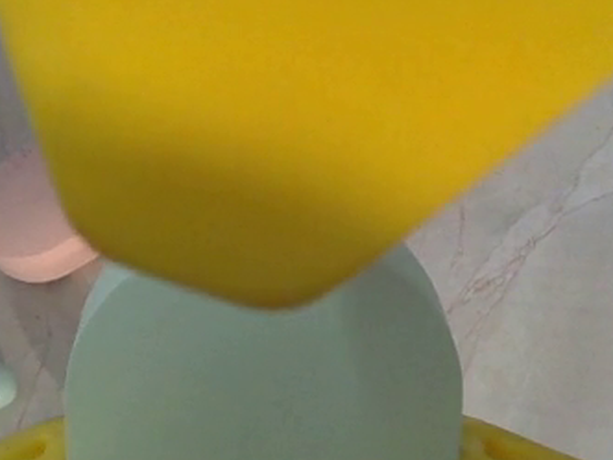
From where this photo was taken, how far away is the point at <591, 388>?
=> 22.8 centimetres
how far away is the point at <98, 355> from the camera in this shot
=> 6.6 centimetres
what depth is the point at <113, 302> at
=> 6.5 centimetres
Who's farther from the camera here, the point at <43, 431> or the point at <473, 261>?
=> the point at <473, 261>
Which is at less depth: the point at <420, 252> or the point at <314, 335>?
=> the point at <314, 335>
